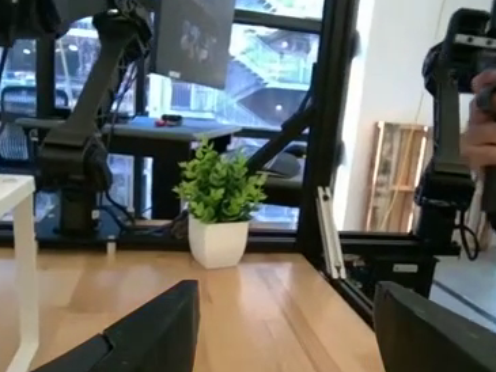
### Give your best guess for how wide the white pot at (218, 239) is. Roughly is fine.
It measures about 8cm.

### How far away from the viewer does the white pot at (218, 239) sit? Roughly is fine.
Somewhere near 60cm.

